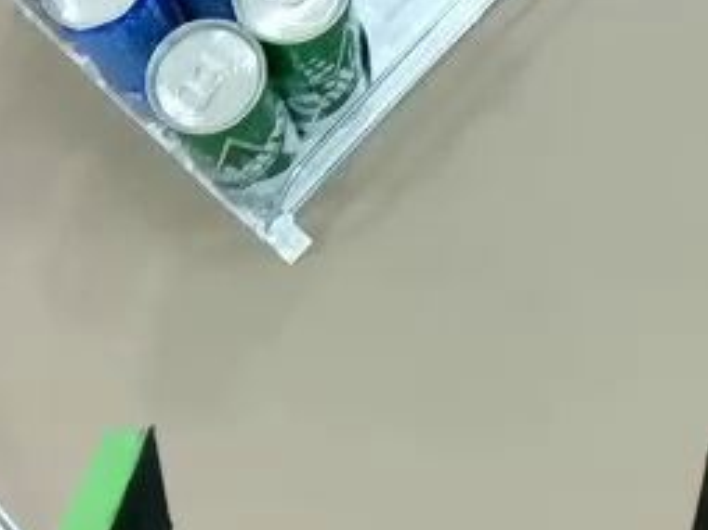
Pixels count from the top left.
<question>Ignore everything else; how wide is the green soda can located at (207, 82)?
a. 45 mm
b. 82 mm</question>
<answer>a. 45 mm</answer>
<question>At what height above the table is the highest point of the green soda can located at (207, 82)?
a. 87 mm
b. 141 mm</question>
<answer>b. 141 mm</answer>
